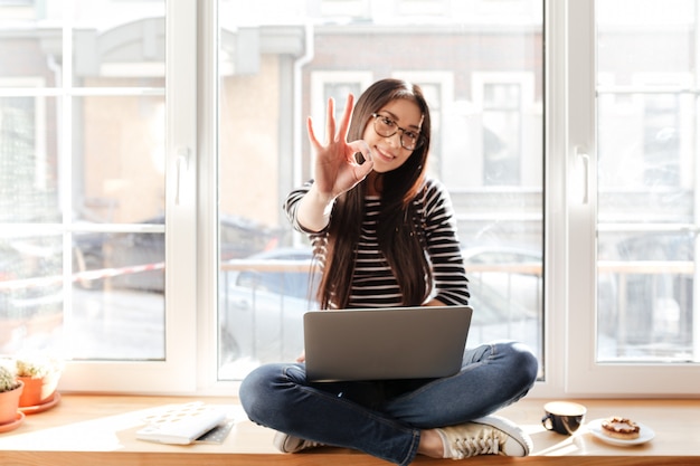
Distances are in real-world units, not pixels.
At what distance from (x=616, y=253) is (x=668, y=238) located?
0.54 feet

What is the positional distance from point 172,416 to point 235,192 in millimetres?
722

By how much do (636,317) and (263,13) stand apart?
148 centimetres

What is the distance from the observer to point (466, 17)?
2244 mm

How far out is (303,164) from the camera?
2.31 meters

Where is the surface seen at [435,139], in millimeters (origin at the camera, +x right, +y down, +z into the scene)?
(268, -294, 2273)

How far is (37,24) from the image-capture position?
7.32ft

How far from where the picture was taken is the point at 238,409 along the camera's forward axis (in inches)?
81.8

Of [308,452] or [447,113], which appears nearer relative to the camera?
[308,452]

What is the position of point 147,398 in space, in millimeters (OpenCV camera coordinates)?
(-605, 494, 2166)

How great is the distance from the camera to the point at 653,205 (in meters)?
2.21

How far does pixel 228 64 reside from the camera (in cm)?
225

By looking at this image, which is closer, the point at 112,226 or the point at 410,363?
the point at 410,363

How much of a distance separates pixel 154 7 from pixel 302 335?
1.11 meters

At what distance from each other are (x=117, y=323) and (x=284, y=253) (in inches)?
22.1

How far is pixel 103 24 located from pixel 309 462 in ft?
4.74

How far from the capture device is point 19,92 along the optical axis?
2225 mm

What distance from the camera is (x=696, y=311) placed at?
222 centimetres

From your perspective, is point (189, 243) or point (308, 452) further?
point (189, 243)

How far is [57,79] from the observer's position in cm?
223

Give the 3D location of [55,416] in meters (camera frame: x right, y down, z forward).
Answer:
(-0.81, 0.50, 2.00)
